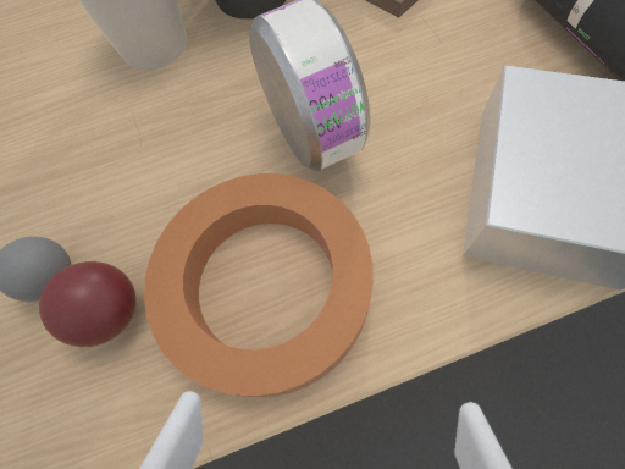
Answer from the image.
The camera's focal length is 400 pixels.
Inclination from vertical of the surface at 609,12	24°
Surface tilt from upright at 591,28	3°
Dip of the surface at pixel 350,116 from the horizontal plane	69°
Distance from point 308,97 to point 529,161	4 in
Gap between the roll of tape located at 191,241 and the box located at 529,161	2 in
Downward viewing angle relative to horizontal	66°
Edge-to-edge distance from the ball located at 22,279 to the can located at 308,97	6 in
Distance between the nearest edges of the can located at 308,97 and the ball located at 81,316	4 in
